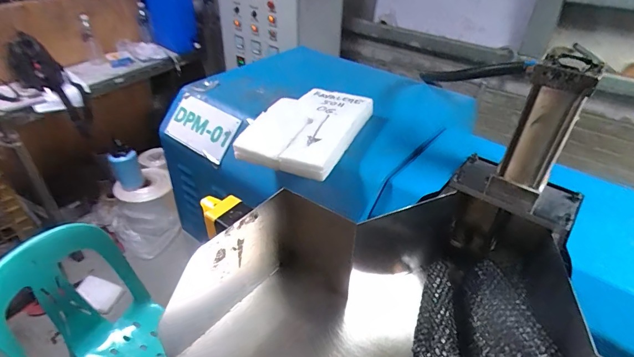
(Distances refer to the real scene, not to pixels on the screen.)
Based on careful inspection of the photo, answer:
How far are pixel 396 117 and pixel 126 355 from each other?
1137mm

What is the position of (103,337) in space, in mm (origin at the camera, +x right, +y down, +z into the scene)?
(-699, 523, 1249)

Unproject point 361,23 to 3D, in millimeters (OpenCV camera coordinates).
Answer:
(273, -948, 2330)

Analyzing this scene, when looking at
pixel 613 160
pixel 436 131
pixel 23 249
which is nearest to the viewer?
pixel 436 131

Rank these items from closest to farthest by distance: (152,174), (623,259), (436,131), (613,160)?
(623,259)
(436,131)
(613,160)
(152,174)

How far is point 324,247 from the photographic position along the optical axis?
82.5 centimetres

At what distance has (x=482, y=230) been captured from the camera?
986 millimetres

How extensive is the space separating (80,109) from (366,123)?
171.3cm

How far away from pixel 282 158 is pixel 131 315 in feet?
3.230

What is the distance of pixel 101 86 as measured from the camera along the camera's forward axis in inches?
84.89

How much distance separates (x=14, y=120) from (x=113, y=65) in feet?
2.751

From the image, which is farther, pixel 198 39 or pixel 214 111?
pixel 198 39

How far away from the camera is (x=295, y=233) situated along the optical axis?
828mm

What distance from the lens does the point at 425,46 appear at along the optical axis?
2069 mm

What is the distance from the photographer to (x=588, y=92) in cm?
59.1

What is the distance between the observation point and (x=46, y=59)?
1.876 meters

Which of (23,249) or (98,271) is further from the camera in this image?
(98,271)

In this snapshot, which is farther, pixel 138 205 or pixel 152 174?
pixel 152 174

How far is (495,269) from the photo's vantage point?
28.00 inches

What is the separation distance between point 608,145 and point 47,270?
2.385 metres

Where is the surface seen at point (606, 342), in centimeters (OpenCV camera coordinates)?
(42.7, 24.2, 56.1)

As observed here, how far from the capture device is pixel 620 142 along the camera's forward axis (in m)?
1.802

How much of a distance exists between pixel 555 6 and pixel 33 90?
8.064 feet
